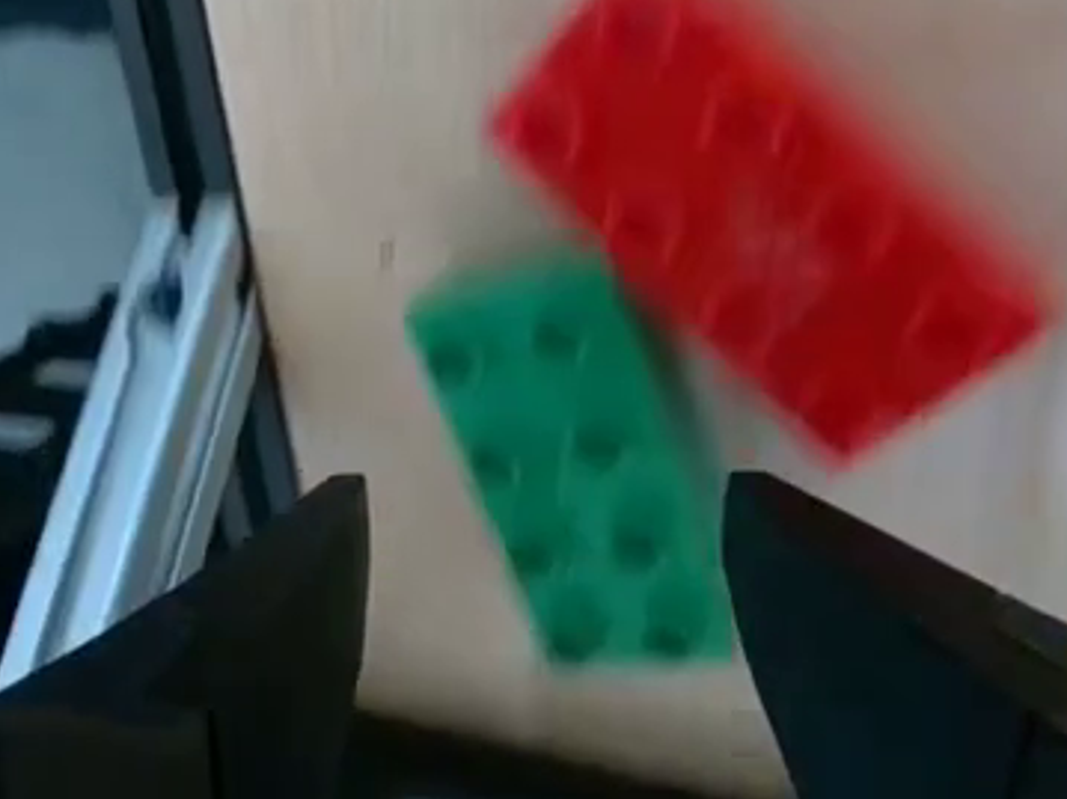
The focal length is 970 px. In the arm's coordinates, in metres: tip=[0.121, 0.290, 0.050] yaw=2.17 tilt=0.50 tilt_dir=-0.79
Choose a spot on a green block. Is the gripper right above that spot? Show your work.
Green block: pixel (586, 470)
Going straight down, the gripper lands at: (635, 395)
Error right in the picture ≈ -0.006 m
Error up in the picture ≈ -0.014 m
Picture right, in the arm's axes = (cos(yaw), sin(yaw)) = (cos(2.17), sin(2.17)) = (-0.564, 0.826)
Picture up, in the arm's axes = (-sin(yaw), cos(yaw)) = (-0.826, -0.564)
Move = error right × picture right + error up × picture up = -0.006 × (-0.564, 0.826) + (-0.014) × (-0.826, -0.564) = (0.015, 0.003) m
New position = tip + move = (0.121, 0.290) + (0.015, 0.003) = (0.136, 0.293) m
Distance to move = √(0.015² + 0.003²) = 0.015 m
Lined up (within 0.02 m)? 0.015 < 0.02, so yes
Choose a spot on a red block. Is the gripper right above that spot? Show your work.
Red block: pixel (753, 206)
Going straight down, the gripper lands at: (635, 395)
Error right in the picture ≈ 0.013 m
Error up in the picture ≈ 0.029 m
Picture right, in the arm's axes = (cos(yaw), sin(yaw)) = (cos(2.17), sin(2.17)) = (-0.564, 0.826)
Picture up, in the arm's axes = (-sin(yaw), cos(yaw)) = (-0.826, -0.564)
Move = error right × picture right + error up × picture up = 0.013 × (-0.564, 0.826) + 0.029 × (-0.826, -0.564) = (-0.031, -0.006) m
New position = tip + move = (0.121, 0.290) + (-0.031, -0.006) = (0.090, 0.284) m
Distance to move = √((-0.031)² + (-0.006)²) = 0.032 m
Lined up (within 0.02 m)? 0.032 ≥ 0.02, so no
